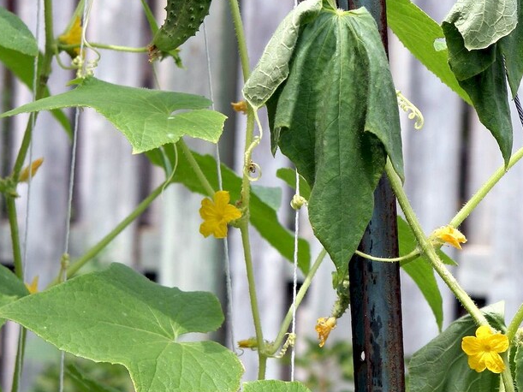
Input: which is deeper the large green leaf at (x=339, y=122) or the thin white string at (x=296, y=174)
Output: the thin white string
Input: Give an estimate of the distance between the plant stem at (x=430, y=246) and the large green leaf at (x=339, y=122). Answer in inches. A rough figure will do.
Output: Close to 5 in.
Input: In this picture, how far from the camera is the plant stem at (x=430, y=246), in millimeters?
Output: Looks like 994 mm.
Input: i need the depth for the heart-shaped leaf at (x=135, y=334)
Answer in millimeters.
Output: Around 1026 mm.
